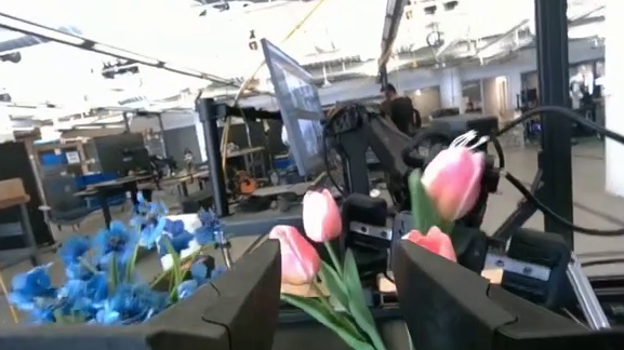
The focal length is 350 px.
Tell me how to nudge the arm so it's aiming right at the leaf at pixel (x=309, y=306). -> left by 0.9 cm, down by 12.1 cm
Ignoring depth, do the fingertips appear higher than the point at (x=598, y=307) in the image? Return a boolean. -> true
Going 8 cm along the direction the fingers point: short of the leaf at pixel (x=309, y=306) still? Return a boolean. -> true
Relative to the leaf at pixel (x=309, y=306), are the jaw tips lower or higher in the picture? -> higher
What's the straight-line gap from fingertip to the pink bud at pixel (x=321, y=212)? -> 19.4 cm
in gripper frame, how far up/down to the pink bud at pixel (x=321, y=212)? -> down by 6.4 cm
